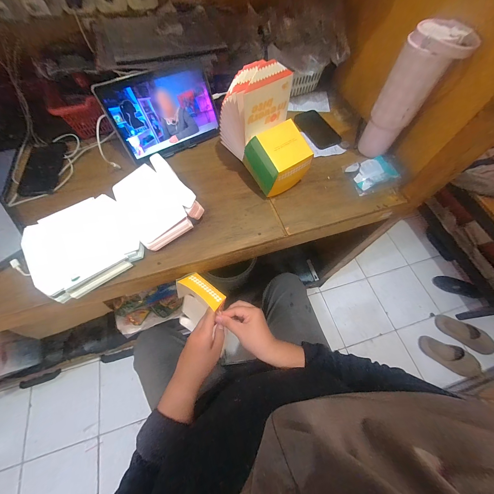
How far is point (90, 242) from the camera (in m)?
0.397
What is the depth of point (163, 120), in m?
0.512
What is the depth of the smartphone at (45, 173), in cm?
51.4
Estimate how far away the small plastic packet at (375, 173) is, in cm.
52.2
